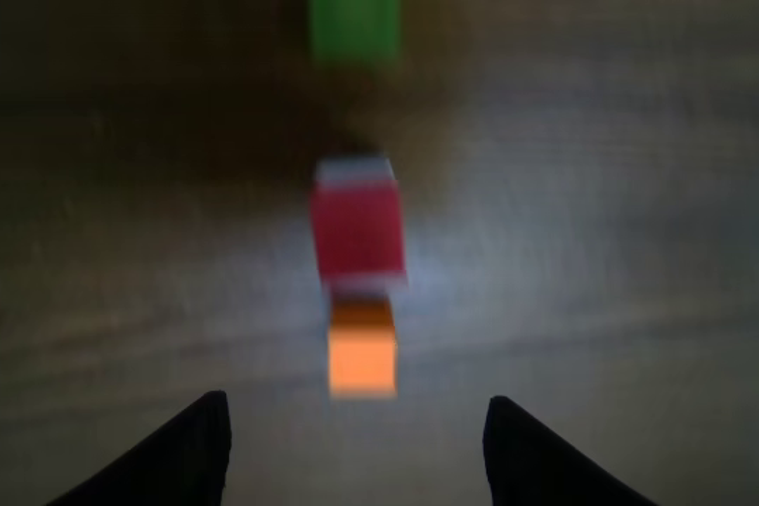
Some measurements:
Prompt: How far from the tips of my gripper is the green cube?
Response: 0.104 m

